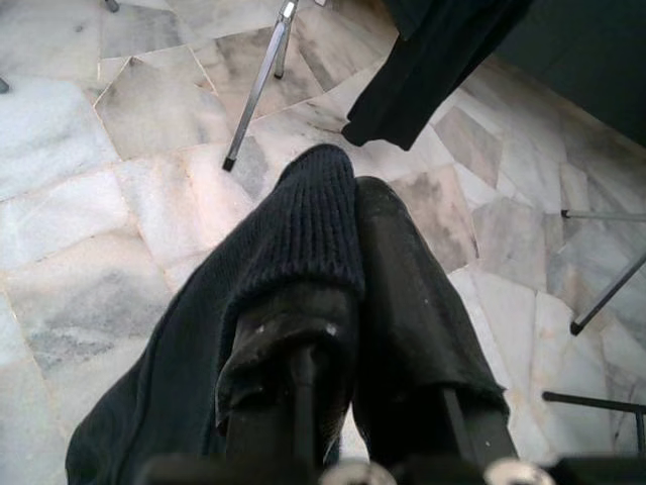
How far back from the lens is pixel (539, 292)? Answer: ~44.3 inches
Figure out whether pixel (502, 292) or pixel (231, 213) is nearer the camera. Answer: pixel (231, 213)
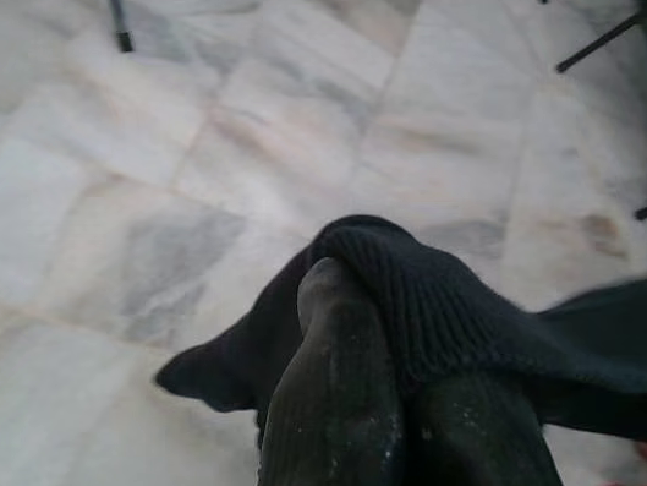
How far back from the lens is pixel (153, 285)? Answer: ~27.9 inches
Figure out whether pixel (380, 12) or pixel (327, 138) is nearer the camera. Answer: pixel (327, 138)
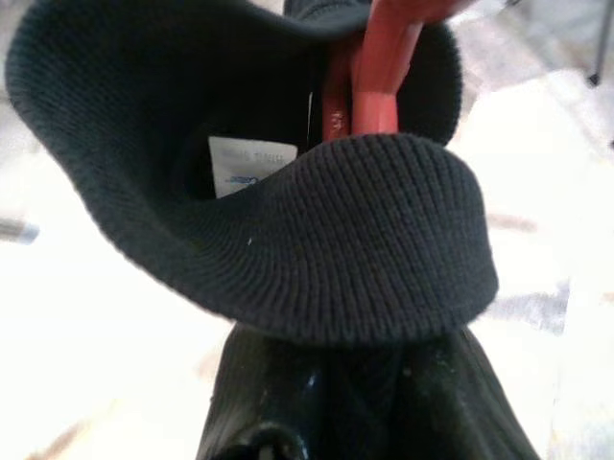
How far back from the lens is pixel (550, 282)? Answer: ~32.4 inches
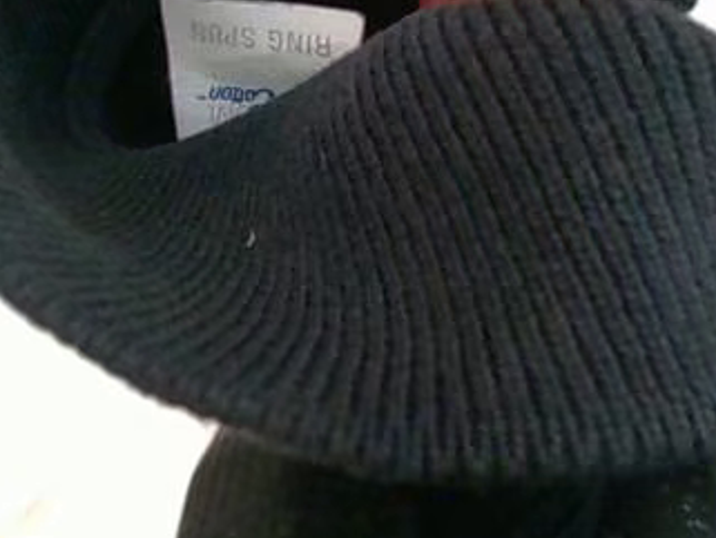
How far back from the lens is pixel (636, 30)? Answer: ~2.1 inches
